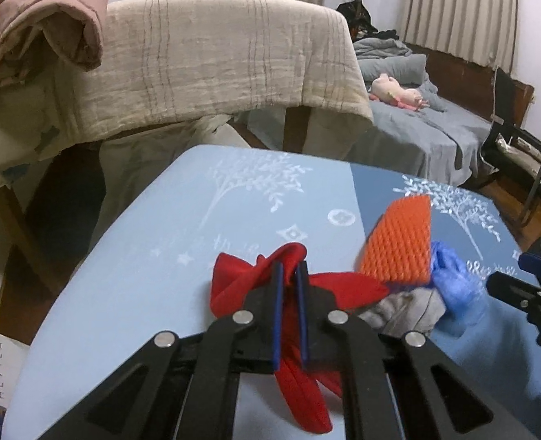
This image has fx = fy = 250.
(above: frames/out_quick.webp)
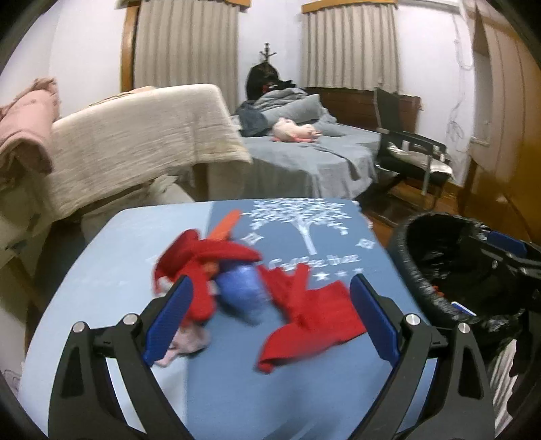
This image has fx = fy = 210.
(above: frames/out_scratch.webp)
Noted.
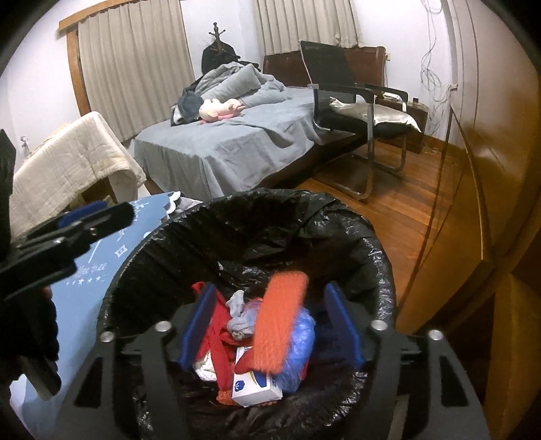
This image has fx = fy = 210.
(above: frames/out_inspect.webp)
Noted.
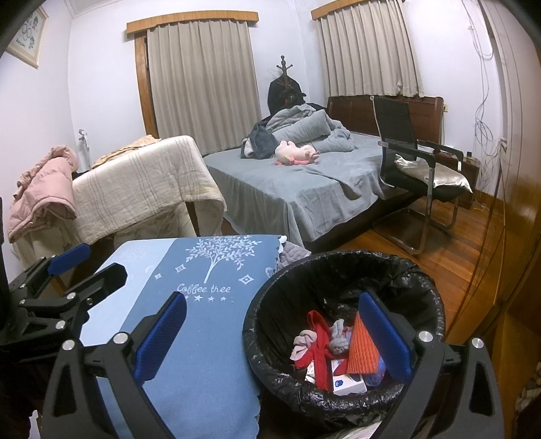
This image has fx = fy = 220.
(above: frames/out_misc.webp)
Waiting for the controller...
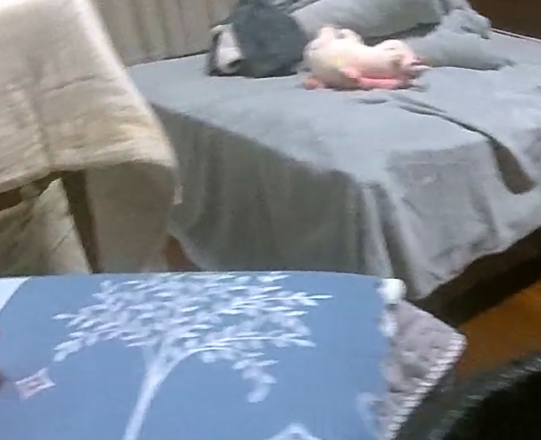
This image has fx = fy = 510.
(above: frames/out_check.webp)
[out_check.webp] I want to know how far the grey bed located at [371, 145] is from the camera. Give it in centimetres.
approximately 85.8 cm
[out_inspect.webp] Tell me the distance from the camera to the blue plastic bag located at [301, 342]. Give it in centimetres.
approximately 20.5 cm
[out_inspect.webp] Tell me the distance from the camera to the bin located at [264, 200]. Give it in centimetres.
approximately 30.4 cm
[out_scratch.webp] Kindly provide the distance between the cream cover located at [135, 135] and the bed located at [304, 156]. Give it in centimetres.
approximately 72.5 cm
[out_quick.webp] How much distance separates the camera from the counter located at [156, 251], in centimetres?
approximately 22.8 cm
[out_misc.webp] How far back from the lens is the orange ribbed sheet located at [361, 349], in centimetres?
approximately 29.8 cm
